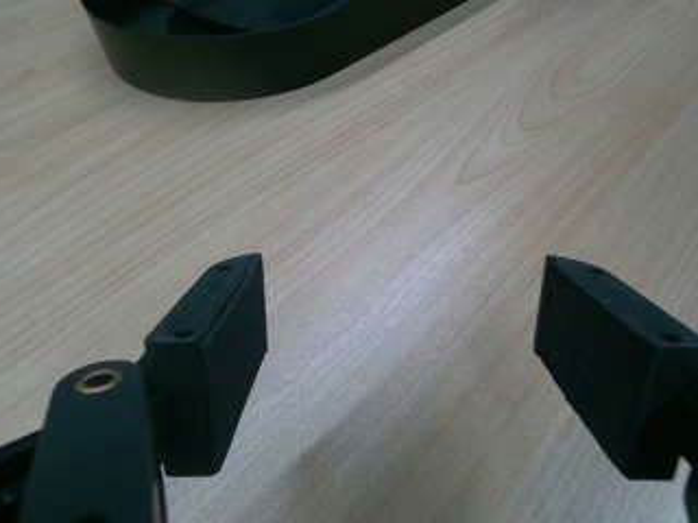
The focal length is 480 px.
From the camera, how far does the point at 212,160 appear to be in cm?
19.7

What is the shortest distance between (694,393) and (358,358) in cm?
8.5

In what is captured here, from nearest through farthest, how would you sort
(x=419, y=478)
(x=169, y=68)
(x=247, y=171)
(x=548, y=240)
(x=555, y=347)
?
(x=555, y=347) → (x=419, y=478) → (x=548, y=240) → (x=247, y=171) → (x=169, y=68)

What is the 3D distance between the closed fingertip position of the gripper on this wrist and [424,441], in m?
0.04

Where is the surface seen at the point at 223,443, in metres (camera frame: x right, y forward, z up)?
(-0.020, 0.075, -0.029)

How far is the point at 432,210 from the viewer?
17.3 centimetres

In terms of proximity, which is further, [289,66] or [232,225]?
[289,66]

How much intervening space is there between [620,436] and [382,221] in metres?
0.11

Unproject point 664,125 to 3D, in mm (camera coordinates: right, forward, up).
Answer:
(135, 199, 58)

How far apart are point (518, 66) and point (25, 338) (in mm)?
237

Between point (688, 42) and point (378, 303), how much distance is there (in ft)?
0.76

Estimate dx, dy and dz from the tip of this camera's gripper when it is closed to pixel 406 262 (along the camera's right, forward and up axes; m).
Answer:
(0.007, 0.044, 0.007)

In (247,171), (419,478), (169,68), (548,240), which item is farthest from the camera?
(169,68)

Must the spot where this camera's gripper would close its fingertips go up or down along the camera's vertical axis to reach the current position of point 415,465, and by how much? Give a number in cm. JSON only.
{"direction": "down", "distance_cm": 4.3}

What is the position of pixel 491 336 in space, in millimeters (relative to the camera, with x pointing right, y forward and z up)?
(42, 138, -22)

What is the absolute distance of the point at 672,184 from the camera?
6.91 inches

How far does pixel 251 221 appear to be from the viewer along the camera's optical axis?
17.3 cm

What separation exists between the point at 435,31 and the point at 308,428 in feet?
0.74

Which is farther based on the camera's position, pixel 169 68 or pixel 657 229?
pixel 169 68

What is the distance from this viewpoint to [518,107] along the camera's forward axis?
212 mm

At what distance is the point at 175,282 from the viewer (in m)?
0.16

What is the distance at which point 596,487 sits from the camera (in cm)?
11.1

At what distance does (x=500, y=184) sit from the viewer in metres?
0.18

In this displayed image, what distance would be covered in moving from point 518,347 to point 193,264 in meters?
0.11

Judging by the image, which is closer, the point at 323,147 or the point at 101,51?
the point at 323,147

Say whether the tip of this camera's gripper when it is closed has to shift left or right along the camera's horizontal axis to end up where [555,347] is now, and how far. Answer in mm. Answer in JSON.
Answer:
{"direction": "right", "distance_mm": 29}

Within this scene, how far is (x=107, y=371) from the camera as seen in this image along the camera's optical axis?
6.8 centimetres
